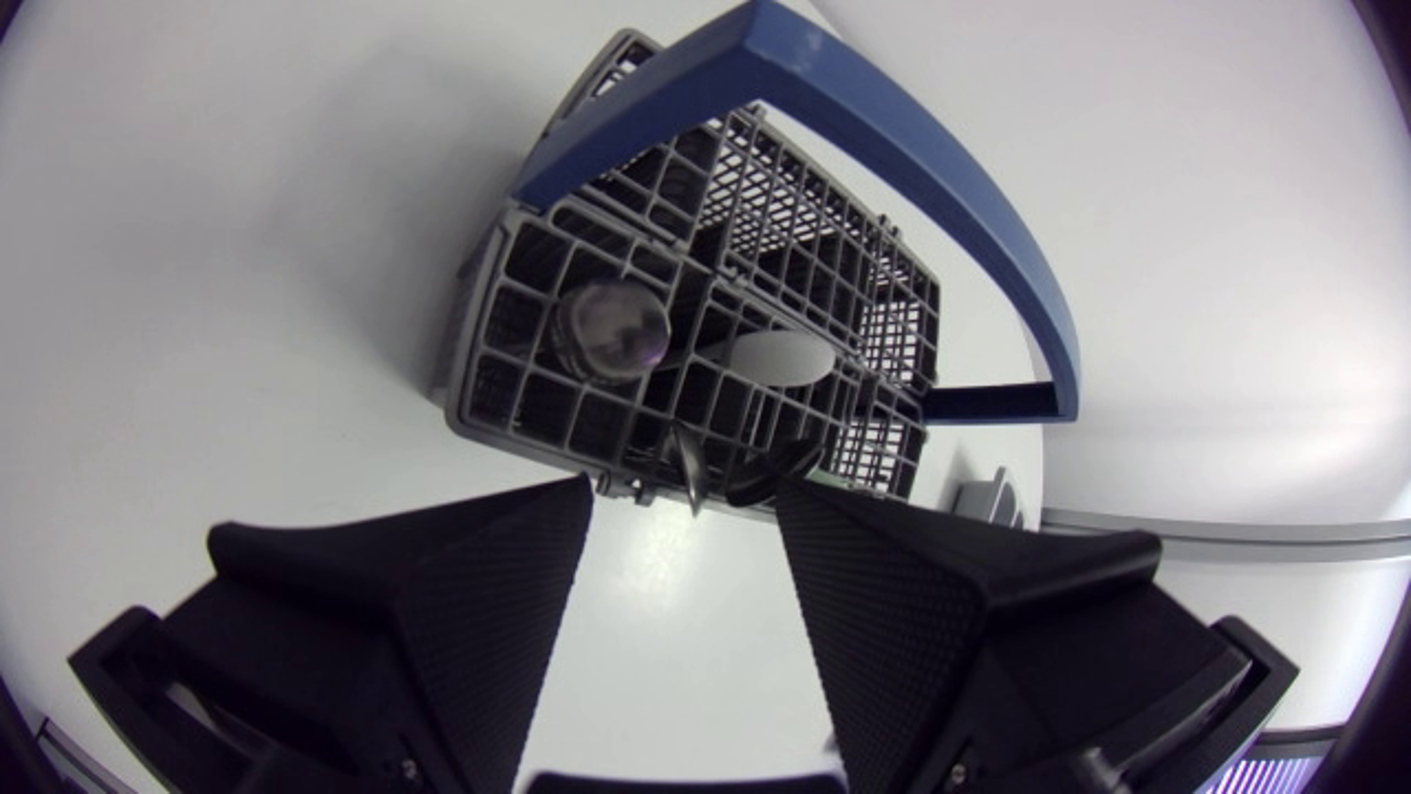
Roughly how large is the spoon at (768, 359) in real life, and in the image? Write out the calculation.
Real size ≈ 4.3 cm
Endpoints: (704, 359), (834, 359)
Apparent size = 834 - 704 = 130 px
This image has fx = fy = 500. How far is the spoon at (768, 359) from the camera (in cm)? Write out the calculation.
Depth = focal length * real size / apparent size = 500 * 4.3 / 130 = 16.5 cm
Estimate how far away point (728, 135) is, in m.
0.189
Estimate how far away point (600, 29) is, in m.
0.275
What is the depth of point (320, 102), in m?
0.183
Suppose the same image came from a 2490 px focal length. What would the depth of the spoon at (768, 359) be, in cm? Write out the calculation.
Depth = focal length * real size / apparent size = 2490 * 4.3 / 130 = 82.4 cm
